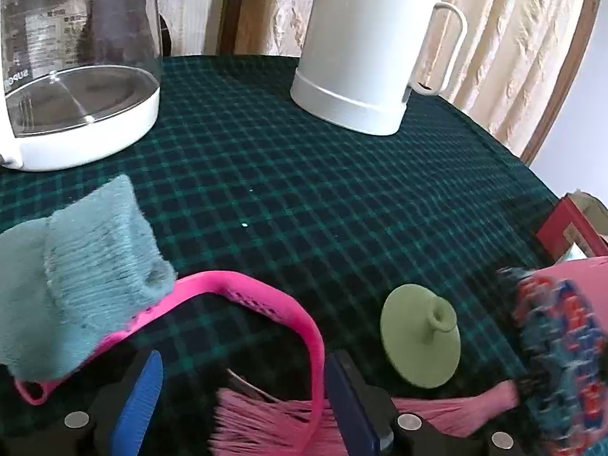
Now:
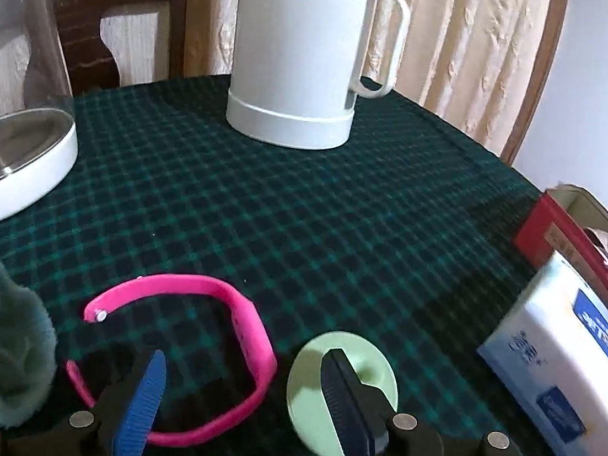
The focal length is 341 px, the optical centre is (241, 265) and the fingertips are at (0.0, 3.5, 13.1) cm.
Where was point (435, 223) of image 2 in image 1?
[475, 210]
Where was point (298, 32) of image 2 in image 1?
[371, 30]
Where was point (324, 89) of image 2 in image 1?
[388, 82]
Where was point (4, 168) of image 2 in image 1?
[85, 116]
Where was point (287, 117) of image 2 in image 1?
[355, 103]
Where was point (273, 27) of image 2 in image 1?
[351, 23]
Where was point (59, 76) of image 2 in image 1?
[151, 35]
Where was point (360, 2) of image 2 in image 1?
[426, 12]
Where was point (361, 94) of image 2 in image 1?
[416, 90]
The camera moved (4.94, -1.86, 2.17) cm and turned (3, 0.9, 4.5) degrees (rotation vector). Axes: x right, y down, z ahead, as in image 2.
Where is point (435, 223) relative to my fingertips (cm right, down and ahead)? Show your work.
Match in image 1: (475, 210)
Lens distortion: too large to triangulate
Depth by eye ≈ 23.1 cm
Right of the camera ≈ 14.9 cm
Down from the camera ≈ -3.2 cm
Offset = (right, down, depth) - fingertips = (14.9, -3.2, 23.1) - (0.0, 3.5, 13.1) = (14.9, -6.7, 10.0) cm
Between the fingers? no
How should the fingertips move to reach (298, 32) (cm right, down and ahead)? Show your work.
Match in image 1: (371, 30)
Lens distortion: too large to triangulate
Depth by eye ≈ 21.4 cm
Right of the camera ≈ 4.4 cm
Down from the camera ≈ -17.9 cm
Offset = (right, down, depth) - fingertips = (4.4, -17.9, 21.4) - (0.0, 3.5, 13.1) = (4.4, -21.4, 8.3) cm
Between the fingers? no
